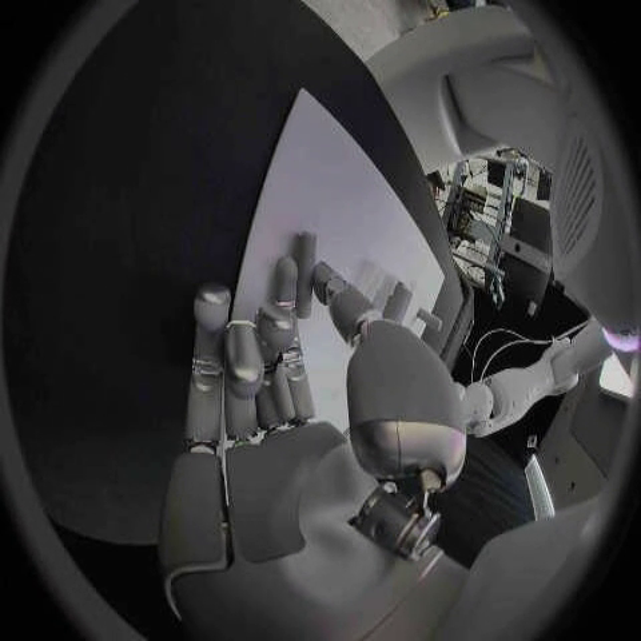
the board near (321, 186) z-depth (inches): 5
dist the point at (291, 239) to the point at (422, 262) (inches): 8
the point at (430, 223) distance from lens (inches): 9
range to the point at (301, 253) (inches): 5
the point at (160, 369) depth from viewpoint (inches): 4
the point at (160, 369) to the board near (321, 186) dist (inches): 6
